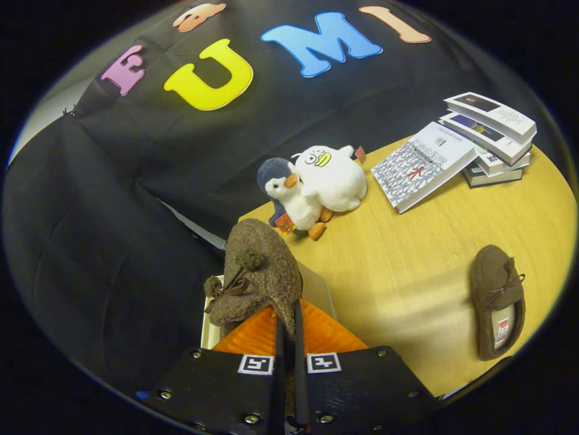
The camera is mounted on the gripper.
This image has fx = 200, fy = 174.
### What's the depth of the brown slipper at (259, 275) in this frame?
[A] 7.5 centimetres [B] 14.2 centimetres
B

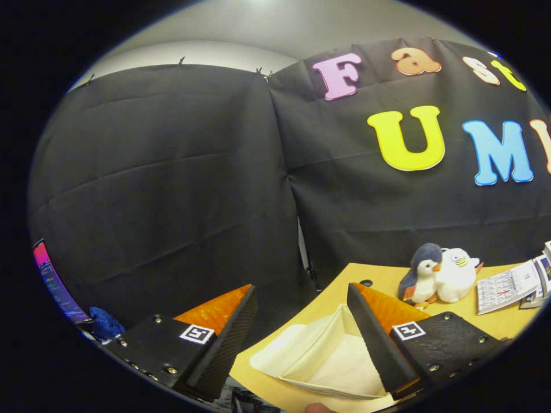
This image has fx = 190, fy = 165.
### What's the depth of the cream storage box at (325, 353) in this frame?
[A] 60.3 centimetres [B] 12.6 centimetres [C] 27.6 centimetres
C

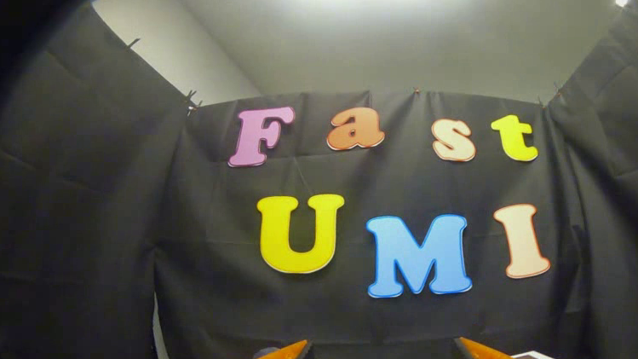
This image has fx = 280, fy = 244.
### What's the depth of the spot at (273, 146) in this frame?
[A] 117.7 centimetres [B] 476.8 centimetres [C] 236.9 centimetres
A

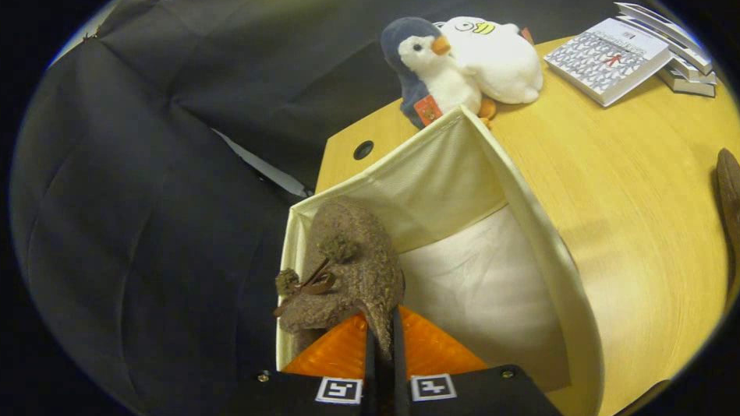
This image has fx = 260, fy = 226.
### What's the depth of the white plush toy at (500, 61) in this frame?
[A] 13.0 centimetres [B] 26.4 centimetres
B

